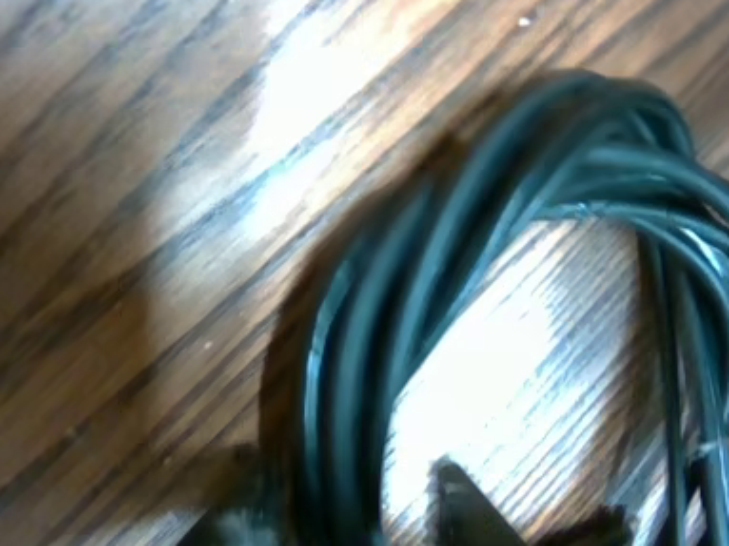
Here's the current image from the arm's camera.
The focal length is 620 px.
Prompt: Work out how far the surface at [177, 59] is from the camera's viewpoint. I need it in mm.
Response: 77

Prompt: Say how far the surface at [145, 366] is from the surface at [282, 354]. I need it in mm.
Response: 20

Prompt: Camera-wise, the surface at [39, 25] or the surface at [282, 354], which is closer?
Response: surface at [39, 25]

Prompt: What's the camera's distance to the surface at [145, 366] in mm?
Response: 87

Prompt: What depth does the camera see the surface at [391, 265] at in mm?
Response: 93

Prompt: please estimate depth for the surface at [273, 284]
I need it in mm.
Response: 91

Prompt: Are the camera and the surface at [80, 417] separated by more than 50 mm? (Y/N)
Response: Y.

